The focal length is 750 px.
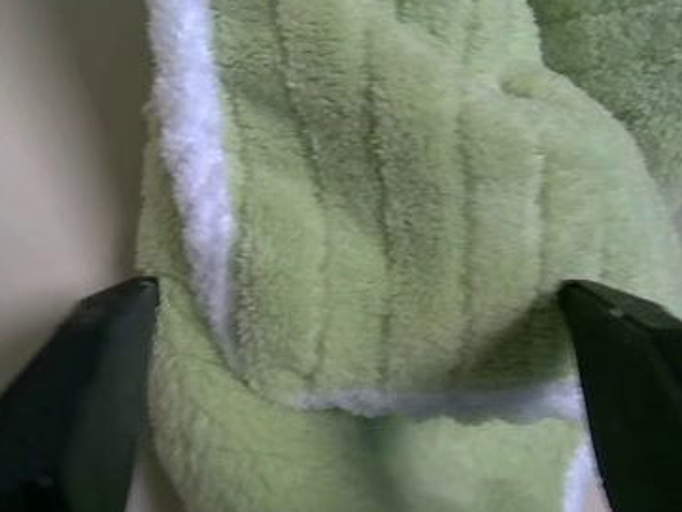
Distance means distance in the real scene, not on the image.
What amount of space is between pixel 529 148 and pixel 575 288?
0.075ft

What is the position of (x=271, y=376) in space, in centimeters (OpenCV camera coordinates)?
(-1.2, 2.1, 12.8)

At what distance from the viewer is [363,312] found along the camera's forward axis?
12.7 centimetres

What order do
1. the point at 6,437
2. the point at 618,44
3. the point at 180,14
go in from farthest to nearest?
the point at 618,44, the point at 180,14, the point at 6,437

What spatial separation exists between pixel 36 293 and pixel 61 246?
1.0cm

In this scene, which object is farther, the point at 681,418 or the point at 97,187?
the point at 97,187

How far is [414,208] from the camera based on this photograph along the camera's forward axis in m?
0.121

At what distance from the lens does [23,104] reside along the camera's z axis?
0.130 meters

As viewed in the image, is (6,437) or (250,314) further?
(250,314)

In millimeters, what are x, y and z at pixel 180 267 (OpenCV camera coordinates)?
(-28, 2, 126)

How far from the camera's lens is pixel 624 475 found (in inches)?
3.94

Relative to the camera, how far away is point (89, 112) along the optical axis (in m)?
0.138

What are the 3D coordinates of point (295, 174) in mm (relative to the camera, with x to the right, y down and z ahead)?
(-8, -13, 124)

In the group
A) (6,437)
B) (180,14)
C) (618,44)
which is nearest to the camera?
(6,437)

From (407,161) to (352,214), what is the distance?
13 mm

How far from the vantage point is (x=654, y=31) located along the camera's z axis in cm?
15.7

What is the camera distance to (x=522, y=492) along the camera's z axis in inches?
5.99

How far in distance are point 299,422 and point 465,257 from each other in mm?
41

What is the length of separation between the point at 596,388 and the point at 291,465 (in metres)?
0.051

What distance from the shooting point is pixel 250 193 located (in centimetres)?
12.2

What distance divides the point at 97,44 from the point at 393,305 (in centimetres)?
8.0

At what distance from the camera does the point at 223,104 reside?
0.117 metres
